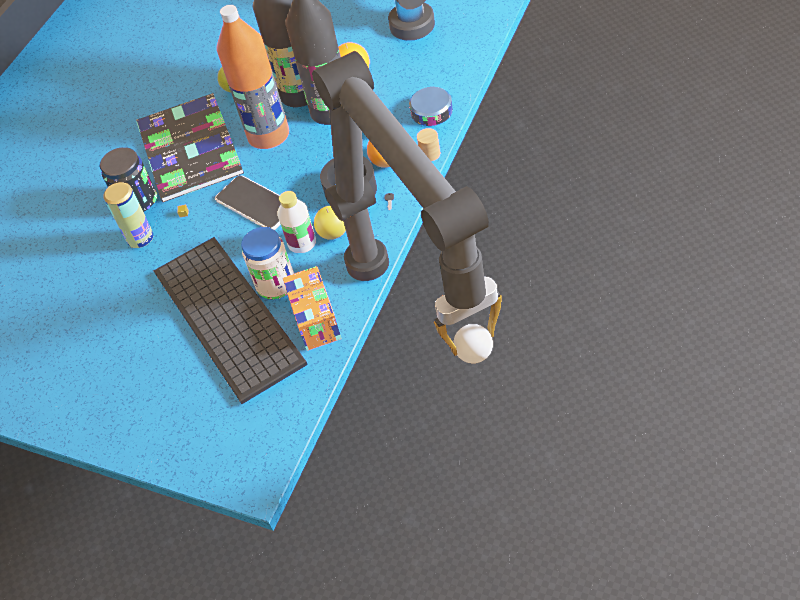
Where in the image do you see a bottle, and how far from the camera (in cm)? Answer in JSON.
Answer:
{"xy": [251, 81], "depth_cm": 202.5}

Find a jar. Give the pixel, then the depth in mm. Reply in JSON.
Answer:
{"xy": [266, 261], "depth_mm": 1842}

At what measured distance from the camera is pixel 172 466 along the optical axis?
1.747 m

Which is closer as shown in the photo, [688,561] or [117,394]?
[117,394]

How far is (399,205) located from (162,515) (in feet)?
3.280

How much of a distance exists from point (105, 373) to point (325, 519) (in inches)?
29.75

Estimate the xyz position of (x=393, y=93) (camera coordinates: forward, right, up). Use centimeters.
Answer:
(221.3, -1.3, 42.6)

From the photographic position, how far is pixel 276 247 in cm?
183.7

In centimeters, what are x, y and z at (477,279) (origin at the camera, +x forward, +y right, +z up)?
(142.1, 10.3, 2.7)

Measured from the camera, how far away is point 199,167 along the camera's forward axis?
214.2 centimetres

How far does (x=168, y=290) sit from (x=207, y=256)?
9.7cm

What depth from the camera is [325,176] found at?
202.8 centimetres

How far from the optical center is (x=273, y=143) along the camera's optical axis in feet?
7.077

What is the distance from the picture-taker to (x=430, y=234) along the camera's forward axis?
137.6 centimetres

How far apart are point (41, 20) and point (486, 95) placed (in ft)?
4.264

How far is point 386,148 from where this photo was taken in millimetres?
1408

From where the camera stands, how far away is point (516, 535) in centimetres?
235.4

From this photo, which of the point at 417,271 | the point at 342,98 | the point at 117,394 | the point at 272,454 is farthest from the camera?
the point at 417,271

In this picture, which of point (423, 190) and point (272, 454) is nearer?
point (423, 190)
